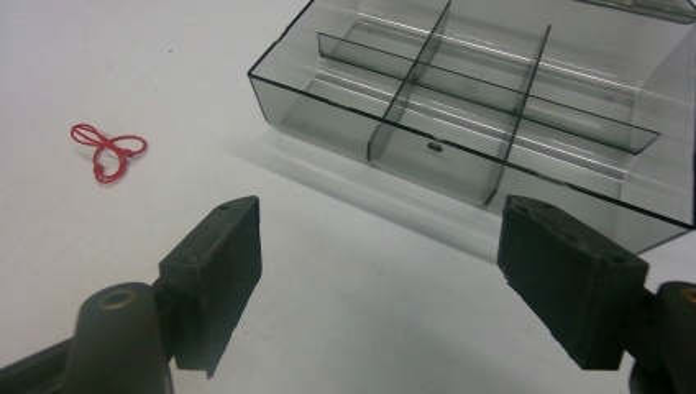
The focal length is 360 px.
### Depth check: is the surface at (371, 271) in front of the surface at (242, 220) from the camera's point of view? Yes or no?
No.

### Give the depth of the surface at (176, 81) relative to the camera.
The surface at (176, 81) sits 225 mm from the camera.

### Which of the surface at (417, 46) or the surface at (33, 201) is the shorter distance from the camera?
From the camera's viewpoint, the closer of the surface at (417, 46) and the surface at (33, 201) is the surface at (33, 201).

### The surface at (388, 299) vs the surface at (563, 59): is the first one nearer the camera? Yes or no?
Yes.

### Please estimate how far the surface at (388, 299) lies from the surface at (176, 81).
The surface at (388, 299) and the surface at (176, 81) sit about 187 mm from each other.

